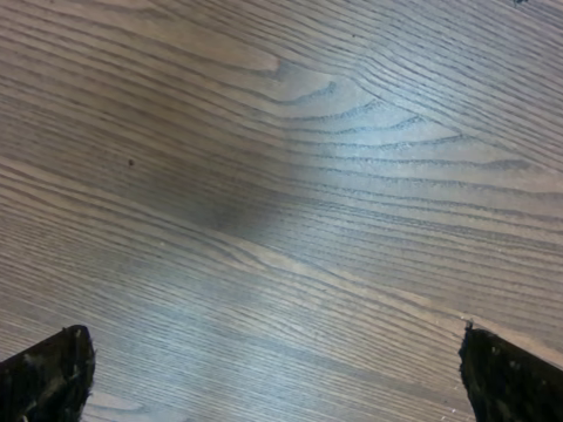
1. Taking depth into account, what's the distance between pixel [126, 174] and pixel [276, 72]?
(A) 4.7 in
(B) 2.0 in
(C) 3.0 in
(A) 4.7 in
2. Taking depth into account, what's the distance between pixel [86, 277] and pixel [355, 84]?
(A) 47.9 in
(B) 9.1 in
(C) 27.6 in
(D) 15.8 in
(B) 9.1 in
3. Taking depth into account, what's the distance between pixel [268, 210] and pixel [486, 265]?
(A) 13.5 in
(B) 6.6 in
(B) 6.6 in
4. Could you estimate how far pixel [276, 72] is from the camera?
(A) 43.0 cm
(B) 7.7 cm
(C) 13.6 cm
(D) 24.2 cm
(D) 24.2 cm
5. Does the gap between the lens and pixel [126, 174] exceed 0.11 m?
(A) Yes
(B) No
(A) Yes
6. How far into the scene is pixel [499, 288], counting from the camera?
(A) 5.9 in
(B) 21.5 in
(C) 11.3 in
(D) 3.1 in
(C) 11.3 in
